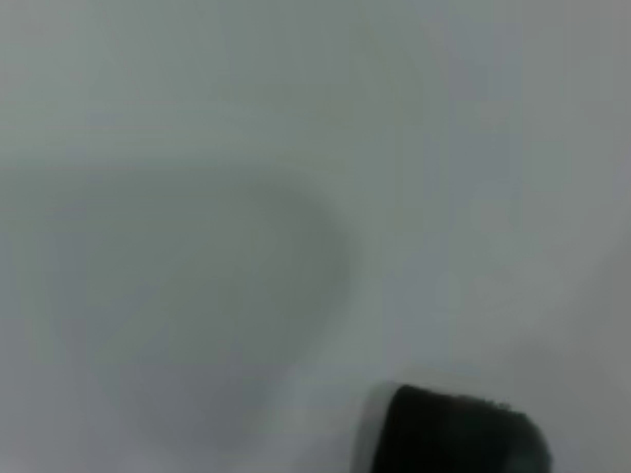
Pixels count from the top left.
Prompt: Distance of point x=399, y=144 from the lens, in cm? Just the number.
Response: 23.4

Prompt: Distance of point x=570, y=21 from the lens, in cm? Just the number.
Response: 24.5

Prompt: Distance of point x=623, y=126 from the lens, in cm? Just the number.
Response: 24.2

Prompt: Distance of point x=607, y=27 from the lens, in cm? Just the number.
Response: 24.6

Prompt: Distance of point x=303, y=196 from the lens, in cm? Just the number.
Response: 22.9

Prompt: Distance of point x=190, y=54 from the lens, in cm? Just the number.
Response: 23.2

